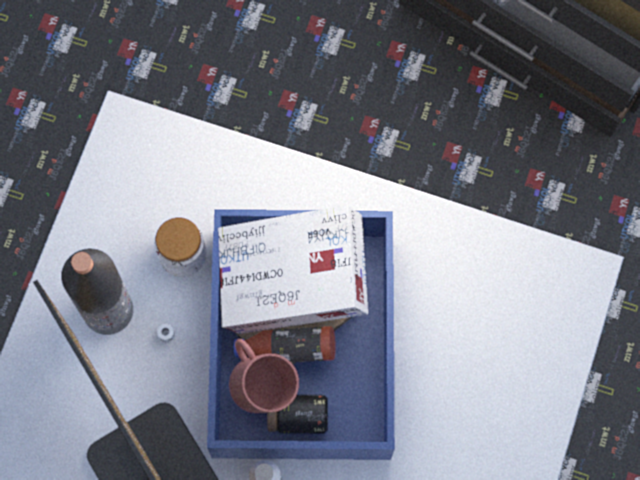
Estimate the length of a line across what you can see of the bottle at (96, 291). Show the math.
Real size ≈ 8.5 cm
Opposite edges: (73, 303), (121, 279)
Apparent size = √((121 - 73)² + (303 - 279)²) = 54 px
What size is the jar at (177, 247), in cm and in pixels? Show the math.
Real size ≈ 8.2 cm
Opposite edges: (157, 254), (203, 239)
Apparent size = √((203 - 157)² + (254 - 239)²) = 48 px
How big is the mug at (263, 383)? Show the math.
Real size ≈ 10.7 cm
Opposite edges: (233, 371), (294, 396)
Apparent size = √((294 - 233)² + (396 - 371)²) = 66 px
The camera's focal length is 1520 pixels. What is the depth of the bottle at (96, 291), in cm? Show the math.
Depth = focal length × real size / apparent size = 1520 × 8.5 / 54 = 239.3 cm
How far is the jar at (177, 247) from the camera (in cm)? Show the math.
Depth = focal length × real size / apparent size = 1520 × 8.2 / 48 = 259.7 cm
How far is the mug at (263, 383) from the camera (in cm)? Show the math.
Depth = focal length × real size / apparent size = 1520 × 10.7 / 66 = 246.4 cm
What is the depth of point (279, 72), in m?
3.709
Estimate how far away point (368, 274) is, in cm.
262.8
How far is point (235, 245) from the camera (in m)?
2.507
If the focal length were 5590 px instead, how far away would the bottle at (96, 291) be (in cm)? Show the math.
Depth = focal length × real size / apparent size = 5590 × 8.5 / 54 = 879.9 cm
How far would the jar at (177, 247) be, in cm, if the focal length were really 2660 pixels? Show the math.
Depth = focal length × real size / apparent size = 2660 × 8.2 / 48 = 454.4 cm
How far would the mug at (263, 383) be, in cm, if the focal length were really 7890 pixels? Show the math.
Depth = focal length × real size / apparent size = 7890 × 10.7 / 66 = 1279.1 cm
